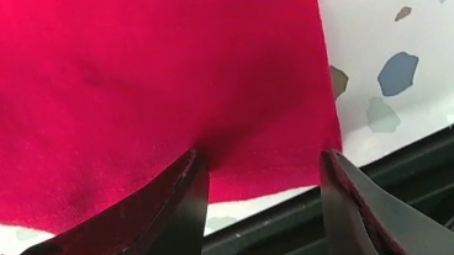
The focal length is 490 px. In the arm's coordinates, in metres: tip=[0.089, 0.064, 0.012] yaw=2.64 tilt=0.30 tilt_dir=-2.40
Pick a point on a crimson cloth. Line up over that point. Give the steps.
Crimson cloth: at (91, 6)
Where the gripper would land: (261, 151)
Error right in the image ≈ -0.043 m
Error up in the image ≈ 0.051 m
Image right, in the arm's axes = (cos(yaw), sin(yaw)) = (cos(2.64), sin(2.64)) = (-0.877, 0.481)
Image up, in the arm's axes = (-sin(yaw), cos(yaw)) = (-0.481, -0.877)
Move = error right × image right + error up × image up = -0.043 × (-0.877, 0.481) + 0.051 × (-0.481, -0.877) = (0.013, -0.065) m
Goal = tip + move = (0.089, 0.064) + (0.013, -0.065) = (0.102, -0.001) m
Length of the move = √(0.013² + (-0.065)²) = 0.066 m
Lined up before moving (within 0.02 m)? 0.066 ≥ 0.02, so no
